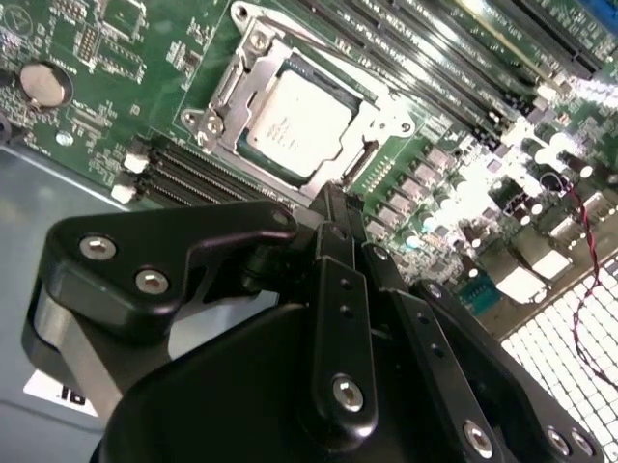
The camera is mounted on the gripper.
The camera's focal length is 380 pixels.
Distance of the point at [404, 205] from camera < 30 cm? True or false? True
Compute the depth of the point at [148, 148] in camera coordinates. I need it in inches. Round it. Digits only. 7
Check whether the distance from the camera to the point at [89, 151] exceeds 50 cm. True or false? False
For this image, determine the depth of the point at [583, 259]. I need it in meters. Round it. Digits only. 0.20
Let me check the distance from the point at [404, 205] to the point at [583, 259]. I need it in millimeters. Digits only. 98
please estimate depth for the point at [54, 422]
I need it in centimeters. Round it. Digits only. 29
